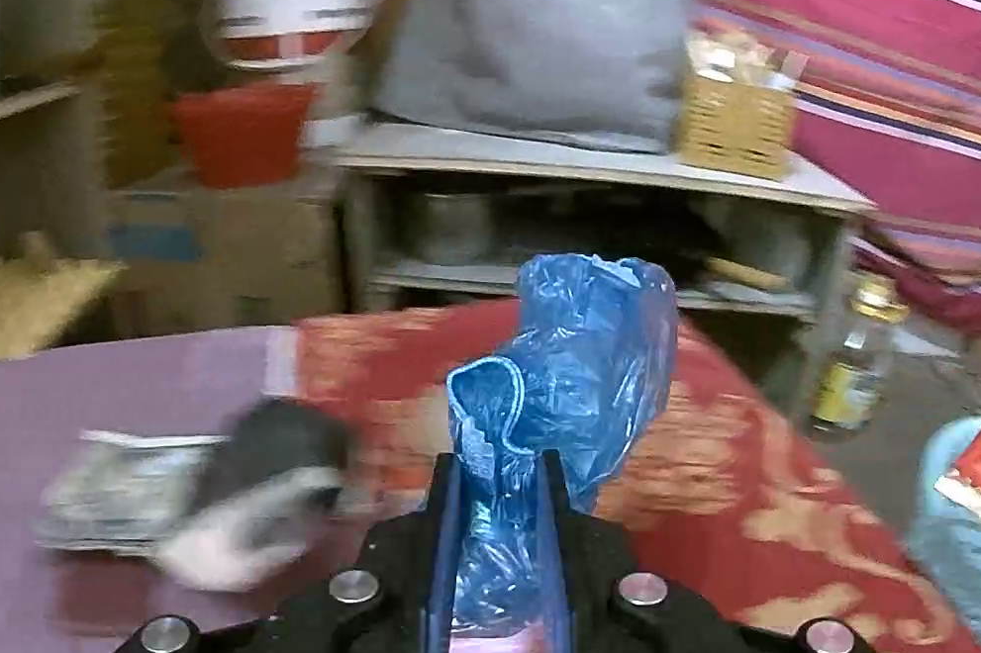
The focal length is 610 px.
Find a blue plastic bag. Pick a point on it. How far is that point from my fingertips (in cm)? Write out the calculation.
Where the fingertips would meet: at (494, 481), depth ≈ 13.1 cm
Blue plastic bag: at (581, 377), depth ≈ 13.8 cm
Ahead = object depth − fingertip depth = 13.8 − 13.1 = 0.7 cm
Right of the fingertips ≈ 2.0 cm
Down from the fingertips ≈ -2.2 cm
Straight-line distance = √(ahead² + right² + down²) = √(0.7² + 2.0² + (-2.2)²) = 3.1 cm
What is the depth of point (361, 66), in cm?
98.5
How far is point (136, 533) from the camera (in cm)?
26.5
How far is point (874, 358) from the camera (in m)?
1.089
